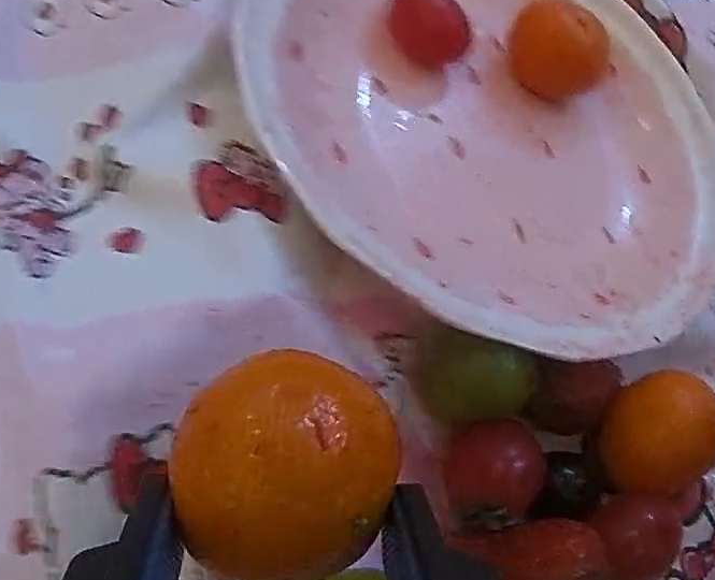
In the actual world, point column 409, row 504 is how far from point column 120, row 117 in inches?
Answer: 5.8 inches
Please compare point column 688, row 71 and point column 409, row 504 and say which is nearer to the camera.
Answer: Point column 409, row 504
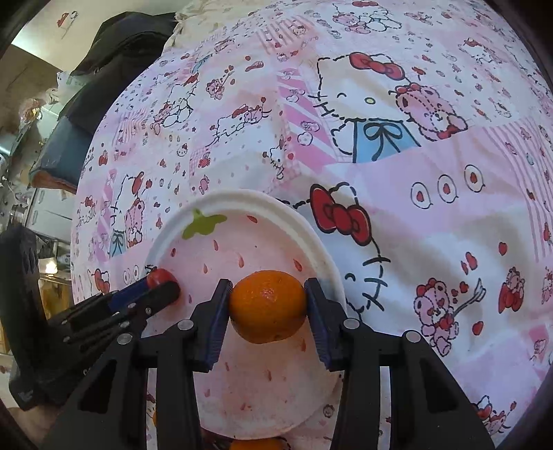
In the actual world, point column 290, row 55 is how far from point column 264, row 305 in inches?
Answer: 10.6 inches
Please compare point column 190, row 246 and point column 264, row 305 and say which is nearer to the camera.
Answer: Point column 264, row 305
